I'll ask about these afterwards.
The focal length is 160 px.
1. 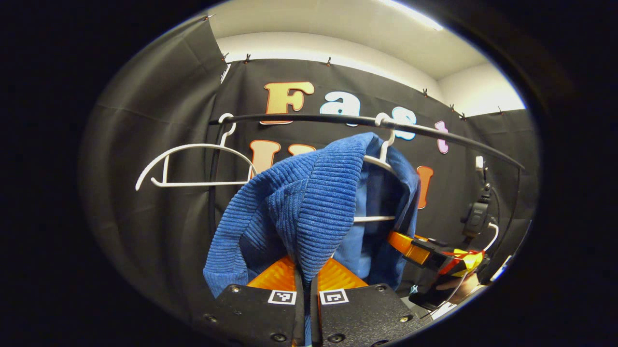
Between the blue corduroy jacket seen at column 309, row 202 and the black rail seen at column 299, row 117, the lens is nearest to the blue corduroy jacket.
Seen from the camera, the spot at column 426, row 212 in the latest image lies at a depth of 0.759 meters.
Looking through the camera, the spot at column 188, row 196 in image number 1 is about 0.602 meters away.
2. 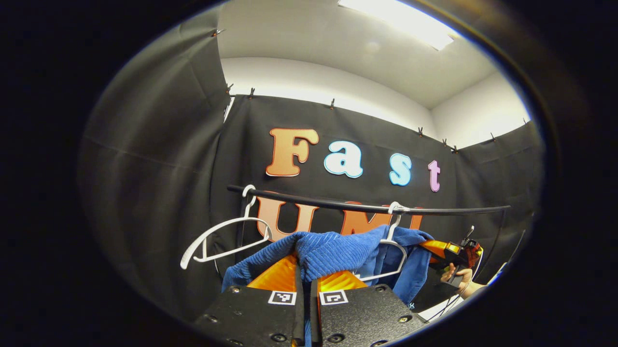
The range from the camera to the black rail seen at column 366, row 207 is 0.291 meters.
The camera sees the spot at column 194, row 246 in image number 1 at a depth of 0.590 meters.
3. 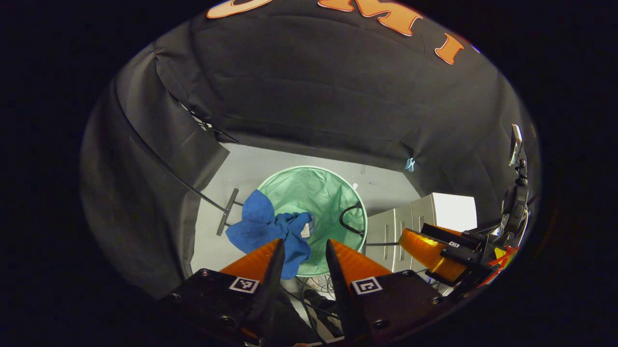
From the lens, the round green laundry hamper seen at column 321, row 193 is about 0.609 meters away.
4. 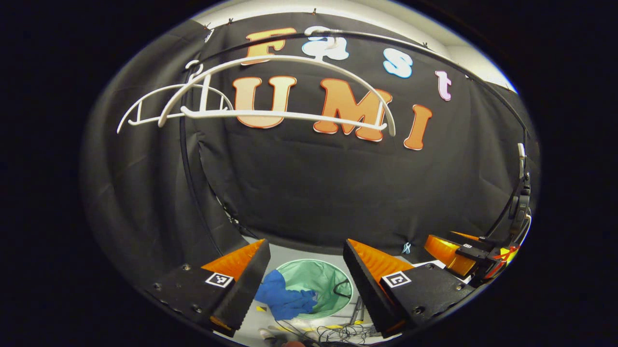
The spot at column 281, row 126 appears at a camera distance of 0.700 meters.
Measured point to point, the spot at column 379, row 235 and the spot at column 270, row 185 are 0.855 meters apart.
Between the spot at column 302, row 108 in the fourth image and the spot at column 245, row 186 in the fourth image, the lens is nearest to the spot at column 302, row 108 in the fourth image.
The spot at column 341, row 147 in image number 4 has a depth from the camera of 0.709 meters.
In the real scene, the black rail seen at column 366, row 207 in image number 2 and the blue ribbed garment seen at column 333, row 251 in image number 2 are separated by 0.204 meters, point to point.
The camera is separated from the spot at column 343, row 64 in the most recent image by 0.511 meters.
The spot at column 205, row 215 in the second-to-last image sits 0.702 meters from the camera.
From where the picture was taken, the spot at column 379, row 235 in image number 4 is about 0.961 meters away.
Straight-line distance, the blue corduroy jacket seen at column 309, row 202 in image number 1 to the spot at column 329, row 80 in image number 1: 0.909 meters.
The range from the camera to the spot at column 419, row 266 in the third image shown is 0.344 meters.
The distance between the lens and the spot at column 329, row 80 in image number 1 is 0.731 meters.
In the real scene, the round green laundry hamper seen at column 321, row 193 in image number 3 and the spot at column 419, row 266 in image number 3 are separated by 0.524 meters, point to point.
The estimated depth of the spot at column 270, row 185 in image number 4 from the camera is 0.884 meters.
